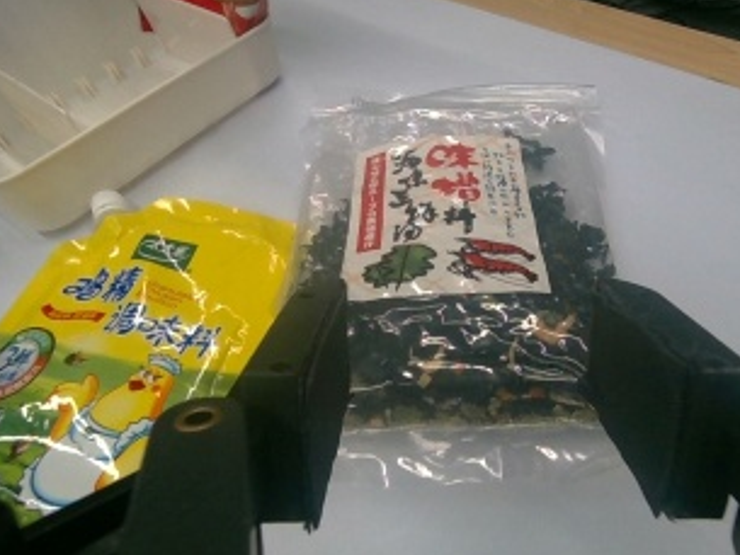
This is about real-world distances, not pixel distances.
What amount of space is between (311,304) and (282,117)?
331 mm

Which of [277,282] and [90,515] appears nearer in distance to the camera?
[90,515]

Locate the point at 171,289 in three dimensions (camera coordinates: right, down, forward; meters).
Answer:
(-0.105, 0.006, 0.292)

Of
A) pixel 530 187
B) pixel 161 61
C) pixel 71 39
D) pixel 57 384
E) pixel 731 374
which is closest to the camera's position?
pixel 731 374

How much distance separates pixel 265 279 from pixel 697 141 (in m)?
0.278

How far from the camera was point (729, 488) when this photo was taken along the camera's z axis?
0.220 ft

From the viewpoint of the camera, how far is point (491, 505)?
213 millimetres

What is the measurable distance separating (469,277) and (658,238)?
118 millimetres

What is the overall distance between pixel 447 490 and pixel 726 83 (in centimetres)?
36.2

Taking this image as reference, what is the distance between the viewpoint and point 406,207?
28.6 cm

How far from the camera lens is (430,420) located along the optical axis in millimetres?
222

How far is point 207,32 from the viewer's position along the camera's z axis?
40.2cm

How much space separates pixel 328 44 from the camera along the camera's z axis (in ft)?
1.471

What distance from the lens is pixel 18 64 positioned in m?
0.407

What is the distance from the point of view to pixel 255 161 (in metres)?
0.371

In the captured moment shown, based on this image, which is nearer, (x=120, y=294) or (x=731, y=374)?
(x=731, y=374)

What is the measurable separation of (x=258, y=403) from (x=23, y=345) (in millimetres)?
264

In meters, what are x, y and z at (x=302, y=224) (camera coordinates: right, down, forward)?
(-0.037, -0.030, 0.301)

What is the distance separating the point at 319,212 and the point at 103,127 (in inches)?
5.66

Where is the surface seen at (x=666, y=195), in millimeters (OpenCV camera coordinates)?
(174, -49, 293)

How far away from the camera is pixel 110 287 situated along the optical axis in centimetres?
30.0

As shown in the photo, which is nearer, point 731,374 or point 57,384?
point 731,374

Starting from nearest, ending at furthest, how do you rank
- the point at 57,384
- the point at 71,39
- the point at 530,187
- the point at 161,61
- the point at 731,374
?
the point at 731,374
the point at 57,384
the point at 530,187
the point at 71,39
the point at 161,61
